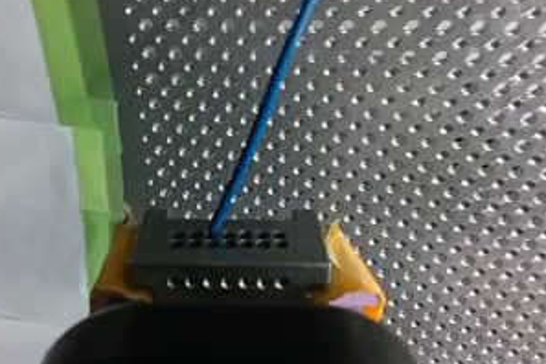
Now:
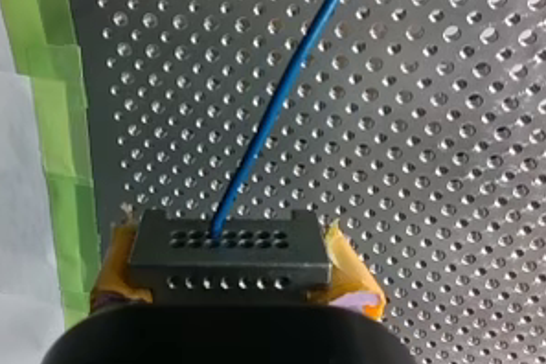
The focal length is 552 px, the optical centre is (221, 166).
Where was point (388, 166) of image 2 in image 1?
[391, 176]
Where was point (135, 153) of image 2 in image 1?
[162, 180]
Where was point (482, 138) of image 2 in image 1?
[473, 149]
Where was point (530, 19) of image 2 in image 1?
[508, 43]
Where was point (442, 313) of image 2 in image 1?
[446, 313]
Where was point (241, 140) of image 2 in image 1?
[258, 163]
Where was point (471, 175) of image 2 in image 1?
[465, 183]
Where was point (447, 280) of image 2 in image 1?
[449, 281]
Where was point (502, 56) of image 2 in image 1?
[487, 76]
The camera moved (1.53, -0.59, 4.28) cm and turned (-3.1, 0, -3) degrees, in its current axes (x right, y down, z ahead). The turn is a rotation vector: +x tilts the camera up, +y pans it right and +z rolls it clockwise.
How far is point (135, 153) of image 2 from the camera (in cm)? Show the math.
Match in image 1: (162, 180)
Lens distortion: small
Without the rotation = (162, 180) rotated by (3.1, 0, 3) degrees = (162, 147)
Parallax in x = 162 − 135 = 27 px
Pixels from centre = 162 − 221 = -59 px
Depth = (focal length × move right − pixels from centre × move ahead) ÷ parallax = (552 × 1.53 − (-59) × 4.28) ÷ 27 = (844.56 − (-252.52)) ÷ 27 = 1097.08 ÷ 27 = 40.6 cm
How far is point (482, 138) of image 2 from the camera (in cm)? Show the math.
Match in image 1: (473, 149)
Lens distortion: small
Without the rotation = (473, 149) rotated by (3.1, 0, 3) degrees = (475, 132)
Parallax in x = 475 − 482 = -7 px, too small to triangulate
Depth by eye ≈ 34.4 cm
